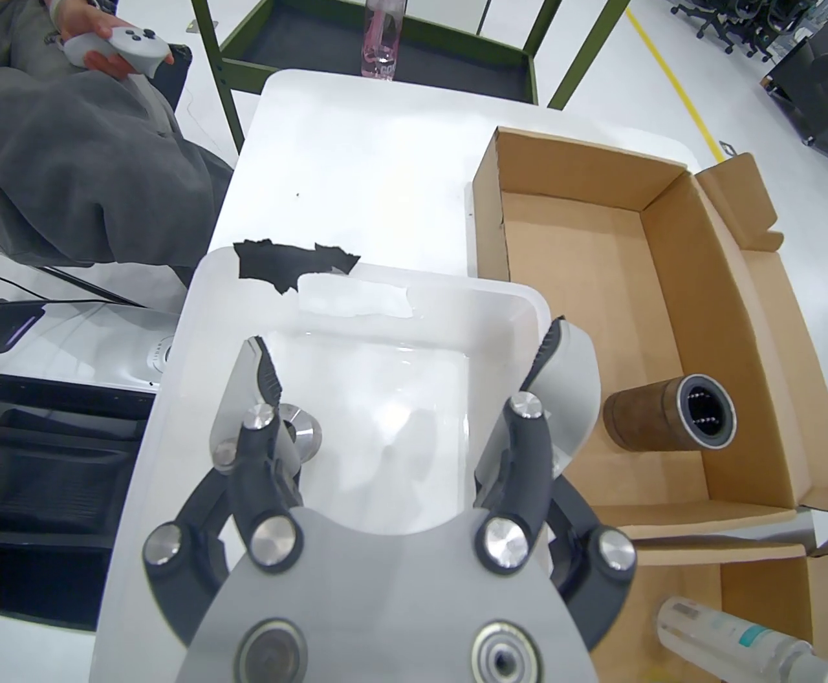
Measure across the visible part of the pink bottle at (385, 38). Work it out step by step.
Real span ~ 7.1 cm
Edges: (364, 37), (399, 40)
Span in pixels = sqrt((399 - 364)**2 + (40 - 37)**2) = 35 px
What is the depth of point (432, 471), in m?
0.232
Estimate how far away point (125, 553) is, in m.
0.115
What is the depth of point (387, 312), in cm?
21.5
